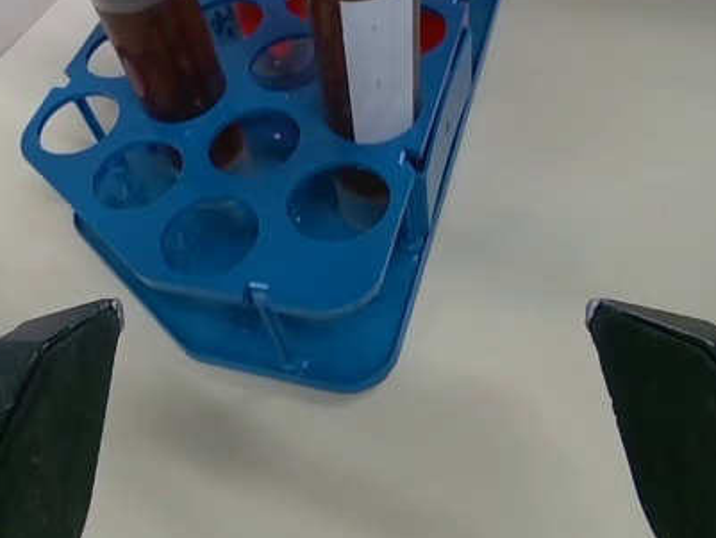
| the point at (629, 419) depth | 0.10 m |
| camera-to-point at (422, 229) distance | 0.22 m |
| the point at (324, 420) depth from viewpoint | 0.20 m |
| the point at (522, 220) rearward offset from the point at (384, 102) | 0.04 m |
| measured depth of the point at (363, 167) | 0.20 m |
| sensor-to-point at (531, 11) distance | 0.29 m |
